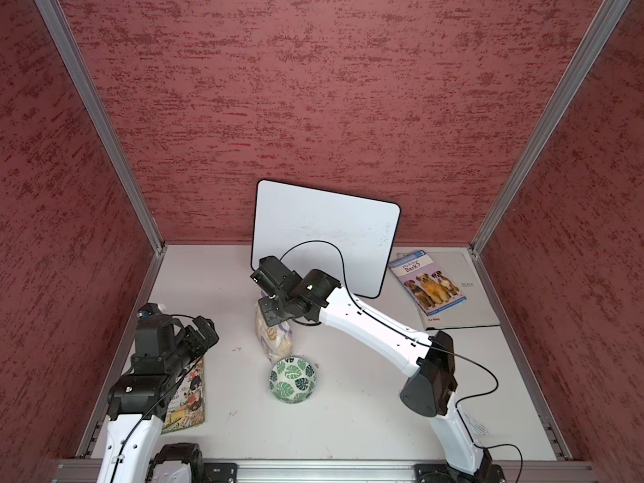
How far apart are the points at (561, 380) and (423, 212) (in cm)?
62.5
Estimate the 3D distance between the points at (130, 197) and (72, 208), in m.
0.288
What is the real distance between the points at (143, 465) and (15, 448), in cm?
39.8
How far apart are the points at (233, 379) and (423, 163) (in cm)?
84.3
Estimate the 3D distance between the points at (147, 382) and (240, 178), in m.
0.721
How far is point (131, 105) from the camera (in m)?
0.889
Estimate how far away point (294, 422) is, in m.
0.846
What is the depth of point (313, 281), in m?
0.583
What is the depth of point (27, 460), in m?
0.677
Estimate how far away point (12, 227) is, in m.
0.641
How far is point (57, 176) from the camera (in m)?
0.761
